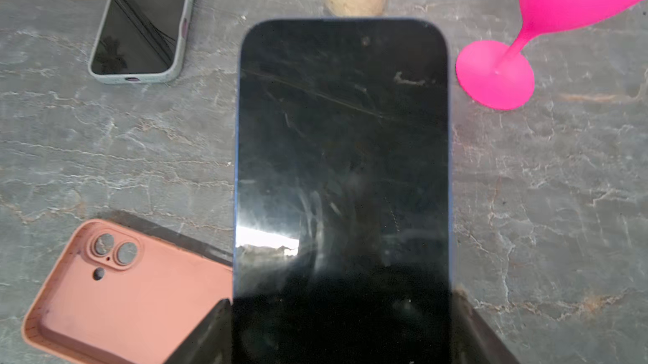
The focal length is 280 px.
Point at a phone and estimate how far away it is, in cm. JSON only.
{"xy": [140, 47], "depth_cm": 25.2}
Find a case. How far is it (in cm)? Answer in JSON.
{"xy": [112, 315], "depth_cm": 18.6}
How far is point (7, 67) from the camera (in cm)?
25.0
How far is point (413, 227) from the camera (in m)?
0.087
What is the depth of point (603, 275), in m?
0.210
